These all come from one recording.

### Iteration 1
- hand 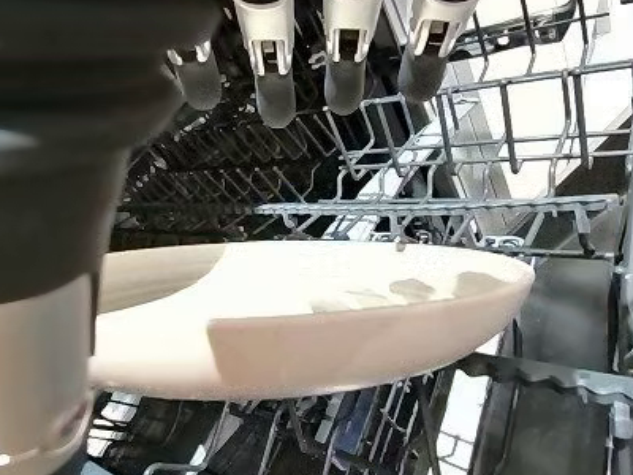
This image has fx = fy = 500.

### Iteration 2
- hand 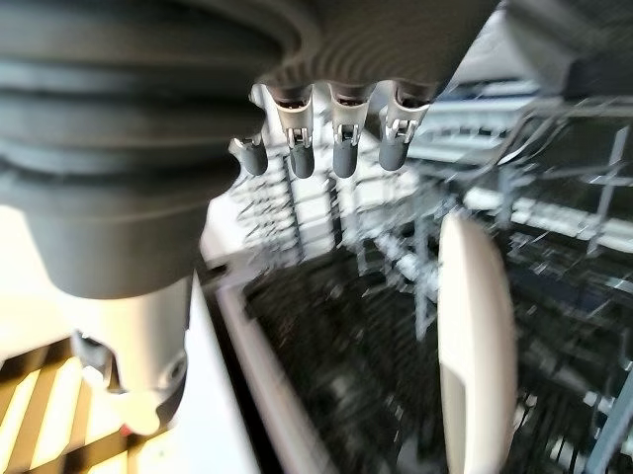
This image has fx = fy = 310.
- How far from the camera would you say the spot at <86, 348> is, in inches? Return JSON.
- {"answer_in": 2.7}
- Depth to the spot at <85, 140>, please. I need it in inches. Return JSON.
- {"answer_in": 1.9}
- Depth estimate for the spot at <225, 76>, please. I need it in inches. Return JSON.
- {"answer_in": 2.1}
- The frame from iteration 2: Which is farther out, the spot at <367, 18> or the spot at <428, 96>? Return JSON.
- {"answer": "spot at <428, 96>"}
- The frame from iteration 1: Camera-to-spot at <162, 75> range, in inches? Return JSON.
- {"answer_in": 2.4}
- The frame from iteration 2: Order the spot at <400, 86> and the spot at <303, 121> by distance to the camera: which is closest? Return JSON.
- {"answer": "spot at <400, 86>"}
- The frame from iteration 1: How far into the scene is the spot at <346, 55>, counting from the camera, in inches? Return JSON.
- {"answer_in": 6.7}
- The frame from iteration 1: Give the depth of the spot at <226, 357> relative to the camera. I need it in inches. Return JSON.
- {"answer_in": 5.8}
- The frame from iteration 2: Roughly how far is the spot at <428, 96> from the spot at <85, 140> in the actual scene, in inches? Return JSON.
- {"answer_in": 4.4}
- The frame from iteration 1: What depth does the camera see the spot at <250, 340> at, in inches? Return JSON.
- {"answer_in": 5.8}
